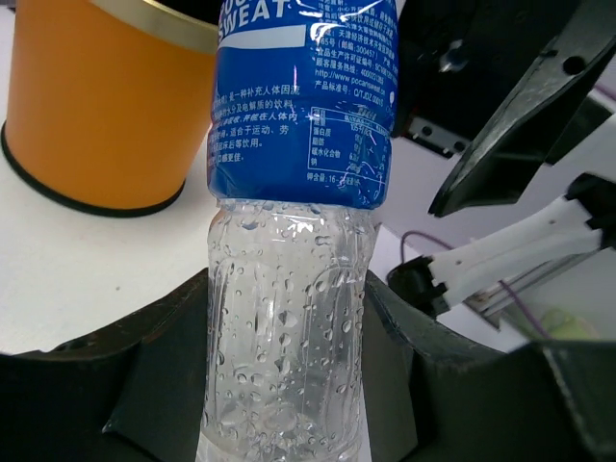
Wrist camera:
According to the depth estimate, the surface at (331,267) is 11.2cm from the camera.
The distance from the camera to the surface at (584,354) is 3.3cm.
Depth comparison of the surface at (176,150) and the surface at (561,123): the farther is the surface at (176,150).
